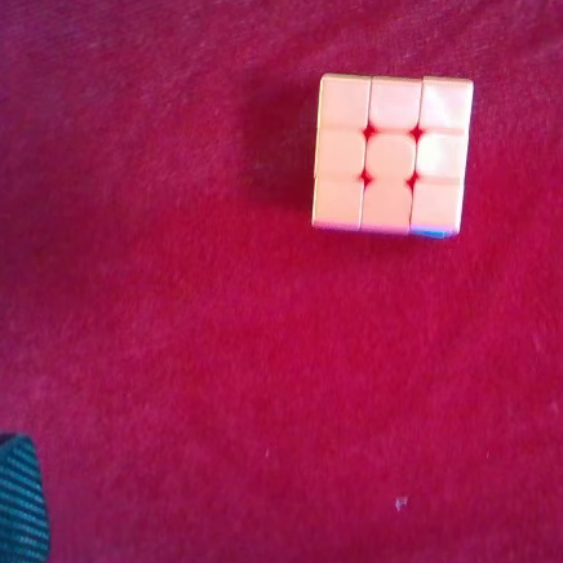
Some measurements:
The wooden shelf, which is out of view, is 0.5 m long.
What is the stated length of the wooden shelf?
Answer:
The wooden shelf is 0.5 m long.
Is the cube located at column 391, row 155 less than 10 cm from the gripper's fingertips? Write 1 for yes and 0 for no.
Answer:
0
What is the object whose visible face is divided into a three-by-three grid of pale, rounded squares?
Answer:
A puzzle cube
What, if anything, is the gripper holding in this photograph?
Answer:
The gripper is not holding anything.
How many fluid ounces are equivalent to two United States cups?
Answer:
16 fluid ounces
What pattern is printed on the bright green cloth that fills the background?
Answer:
The cloth is red and plain.
